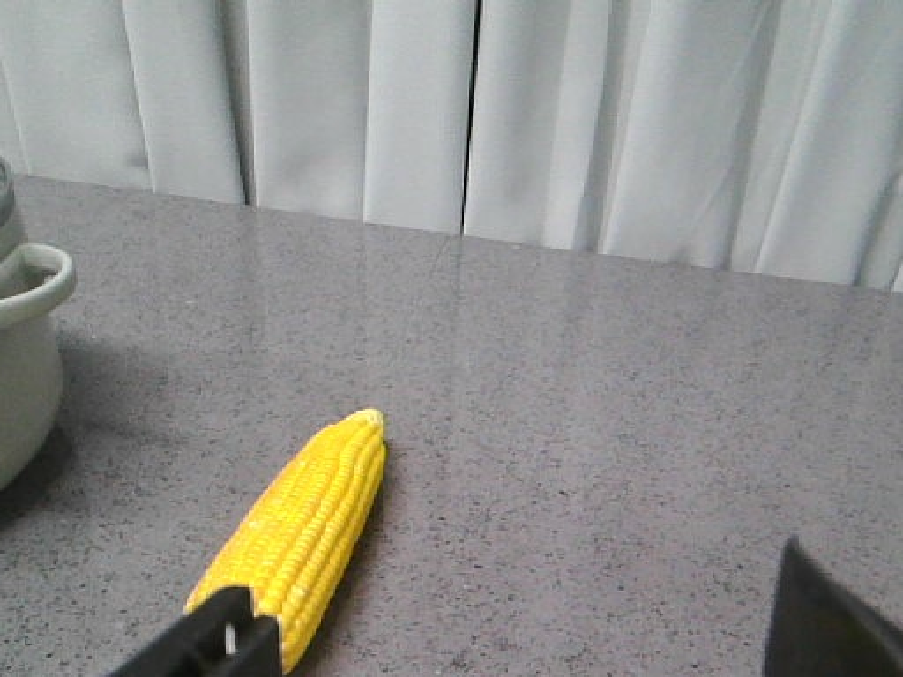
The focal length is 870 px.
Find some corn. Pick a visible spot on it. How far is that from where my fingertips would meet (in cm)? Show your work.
Where the fingertips would meet: at (524, 641), depth ≈ 11.7 cm
Corn: at (286, 554), depth ≈ 35.7 cm
Forward = object depth - fingertip depth = 35.7 - 11.7 = 24.0 cm
Right of the fingertips ≈ -9.2 cm
Down from the fingertips ≈ 3.0 cm
Total distance = √(forward² + right² + down²) = √(24.0² + (-9.2)² + 3.0²) = 25.9 cm
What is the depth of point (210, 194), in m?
0.799
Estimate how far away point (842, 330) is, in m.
0.700
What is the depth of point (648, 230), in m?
0.773
